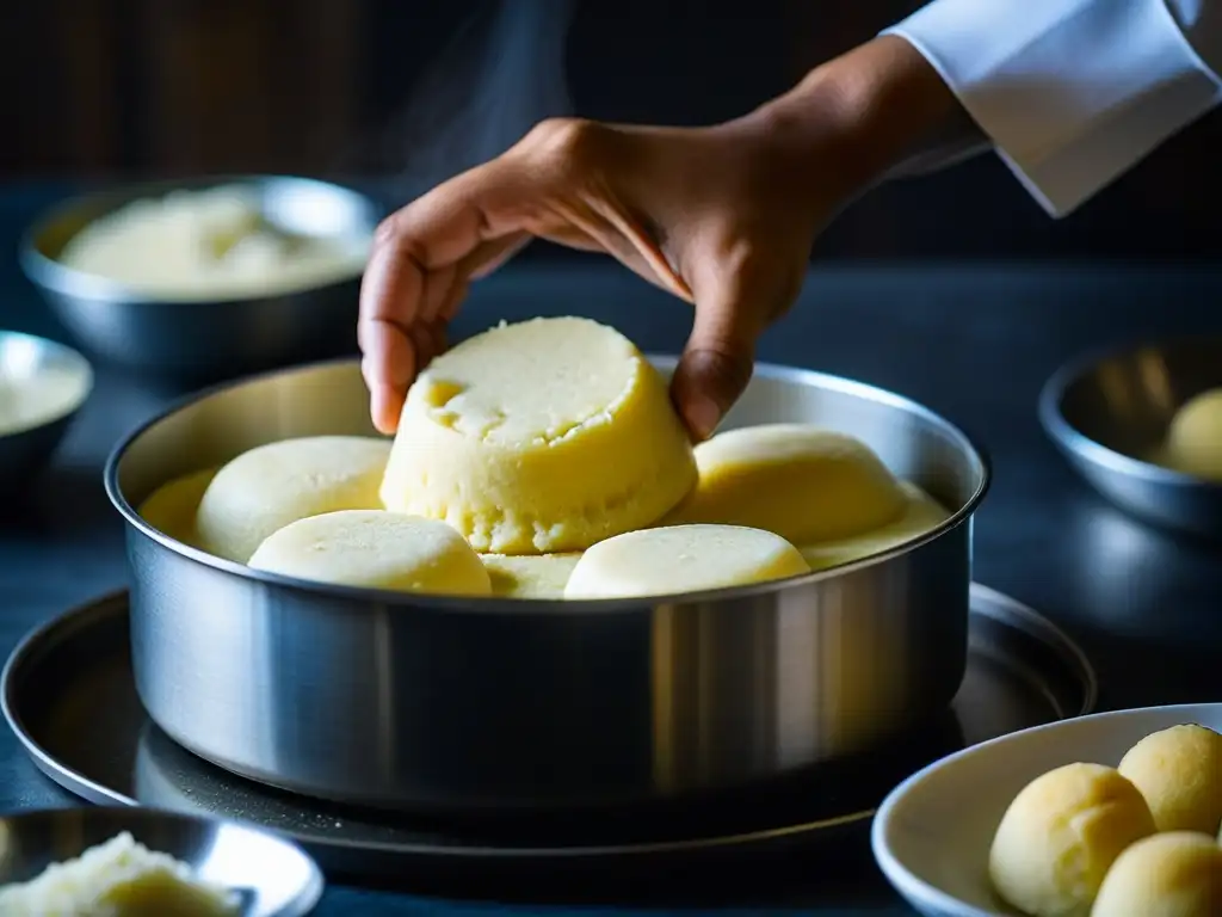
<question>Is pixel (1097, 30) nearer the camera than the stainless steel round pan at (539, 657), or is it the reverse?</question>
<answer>Closer: the stainless steel round pan at (539, 657)</answer>
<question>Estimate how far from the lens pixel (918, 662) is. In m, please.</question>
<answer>Close to 0.790m.</answer>
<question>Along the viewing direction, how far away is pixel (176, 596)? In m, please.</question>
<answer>0.774m or so.</answer>
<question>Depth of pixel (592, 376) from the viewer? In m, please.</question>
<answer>Estimated at 0.848m.</answer>
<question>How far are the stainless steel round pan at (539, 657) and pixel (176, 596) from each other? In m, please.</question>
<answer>Estimated: 0.113m.</answer>
